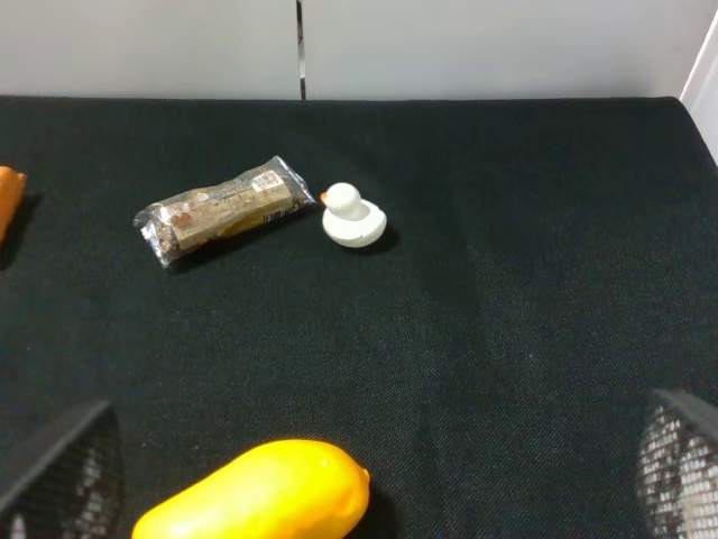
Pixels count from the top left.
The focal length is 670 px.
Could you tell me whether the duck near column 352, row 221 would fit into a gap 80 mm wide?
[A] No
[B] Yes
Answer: B
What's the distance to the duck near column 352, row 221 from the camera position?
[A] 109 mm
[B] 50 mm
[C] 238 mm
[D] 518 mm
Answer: D
